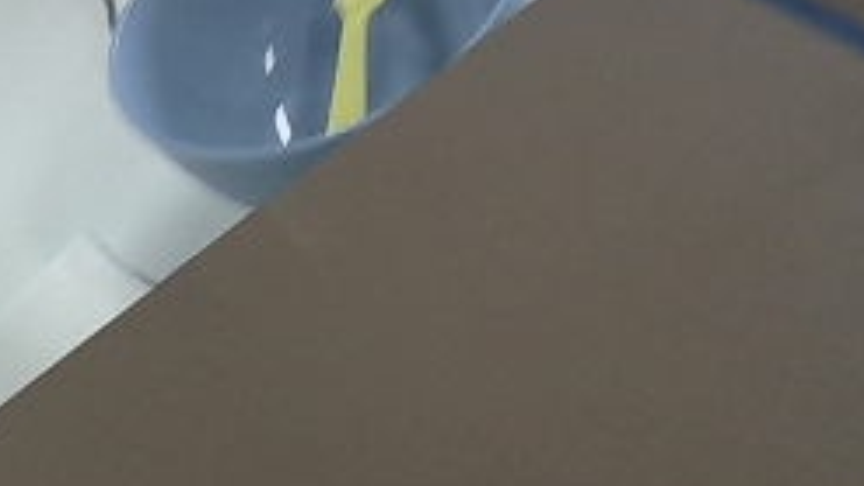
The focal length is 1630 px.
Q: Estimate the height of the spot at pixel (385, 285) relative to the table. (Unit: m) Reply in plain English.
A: Its height is 0.000 m.
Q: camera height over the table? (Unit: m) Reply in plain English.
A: It's 0.423 m up.
